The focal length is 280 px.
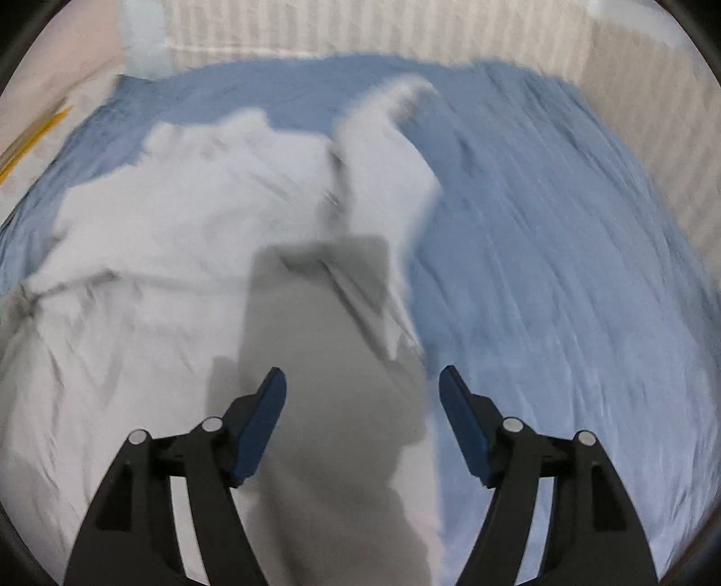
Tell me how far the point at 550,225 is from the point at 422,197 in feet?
0.731

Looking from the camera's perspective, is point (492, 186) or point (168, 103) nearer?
point (492, 186)

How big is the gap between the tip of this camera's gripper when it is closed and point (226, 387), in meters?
0.095

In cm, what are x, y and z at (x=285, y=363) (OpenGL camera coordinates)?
(-4.9, -4.4, -17.2)

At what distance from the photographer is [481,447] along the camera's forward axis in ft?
0.229

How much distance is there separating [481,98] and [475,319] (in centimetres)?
70.0

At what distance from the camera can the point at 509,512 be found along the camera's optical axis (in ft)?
0.135

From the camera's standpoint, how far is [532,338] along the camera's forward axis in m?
0.223

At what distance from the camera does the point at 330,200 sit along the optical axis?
0.244 m

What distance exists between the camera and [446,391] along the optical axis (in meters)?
0.105

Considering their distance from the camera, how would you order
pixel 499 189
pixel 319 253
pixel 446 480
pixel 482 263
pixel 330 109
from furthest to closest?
pixel 330 109, pixel 499 189, pixel 482 263, pixel 319 253, pixel 446 480

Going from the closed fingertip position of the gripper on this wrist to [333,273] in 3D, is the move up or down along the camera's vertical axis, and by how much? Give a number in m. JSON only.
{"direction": "up", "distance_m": 0.054}

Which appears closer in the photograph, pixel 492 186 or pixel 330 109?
pixel 492 186

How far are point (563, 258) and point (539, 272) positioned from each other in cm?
6.0

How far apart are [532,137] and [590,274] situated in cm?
40.1

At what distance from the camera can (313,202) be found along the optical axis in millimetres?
246

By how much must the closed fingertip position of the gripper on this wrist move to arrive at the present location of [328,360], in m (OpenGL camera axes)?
(-0.022, -0.005, -0.048)

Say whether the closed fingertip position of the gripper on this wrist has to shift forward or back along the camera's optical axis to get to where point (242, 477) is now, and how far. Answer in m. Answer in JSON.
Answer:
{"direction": "back", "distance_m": 0.067}

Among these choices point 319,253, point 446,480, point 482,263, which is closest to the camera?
point 446,480

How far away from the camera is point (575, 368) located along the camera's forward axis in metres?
0.205

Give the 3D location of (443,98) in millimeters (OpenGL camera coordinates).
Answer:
(202, 484, -529)

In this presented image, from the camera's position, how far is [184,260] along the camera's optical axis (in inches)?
7.87

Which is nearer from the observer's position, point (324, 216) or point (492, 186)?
point (324, 216)

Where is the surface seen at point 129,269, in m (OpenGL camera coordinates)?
(-0.216, 0.025, -0.191)

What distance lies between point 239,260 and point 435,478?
0.736ft

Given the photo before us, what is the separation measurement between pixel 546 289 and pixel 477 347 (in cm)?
11.9

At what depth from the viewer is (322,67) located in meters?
0.637
